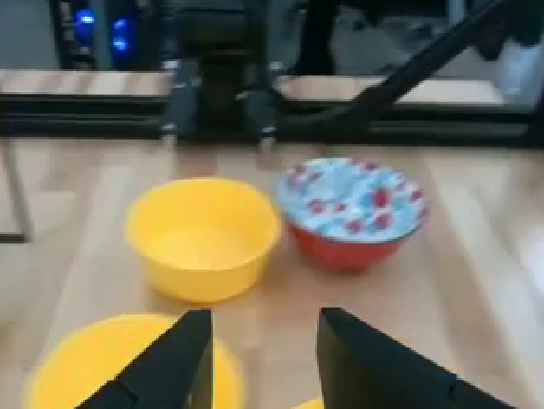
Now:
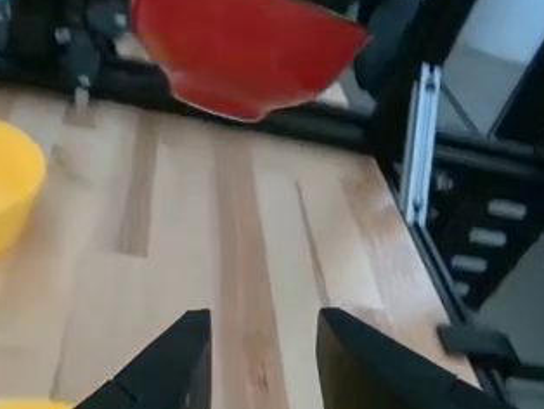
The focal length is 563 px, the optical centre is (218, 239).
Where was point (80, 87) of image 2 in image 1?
[267, 136]
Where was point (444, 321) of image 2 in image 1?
out of view
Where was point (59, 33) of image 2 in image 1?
[239, 95]
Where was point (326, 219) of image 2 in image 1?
[514, 217]
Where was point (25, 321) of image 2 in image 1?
[288, 340]
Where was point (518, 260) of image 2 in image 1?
out of view
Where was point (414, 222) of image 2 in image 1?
out of view
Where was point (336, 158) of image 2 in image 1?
[509, 159]
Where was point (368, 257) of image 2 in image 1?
out of view
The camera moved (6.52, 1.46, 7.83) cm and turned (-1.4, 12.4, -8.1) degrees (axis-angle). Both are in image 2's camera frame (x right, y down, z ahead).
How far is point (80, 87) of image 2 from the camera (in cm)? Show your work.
Match in image 1: (267, 136)
Lens distortion: small
Without the rotation = (267, 136) rotated by (1.4, -12.4, 8.1) degrees = (160, 121)
Parallax in x = 160 - 80 = 80 px
Pixels from centre = 160 - 218 = -58 px
Depth = (focal length * move right - pixels from centre * move ahead) / parallax = (563 * 6.52 - (-58) * 7.83) / 80 = (3670.76 - (-454.14)) / 80 = 4124.9 / 80 = 51.6 cm
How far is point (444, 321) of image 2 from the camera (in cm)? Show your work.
Match in image 1: out of view, so can't triangulate
Depth by eye: about 42.0 cm
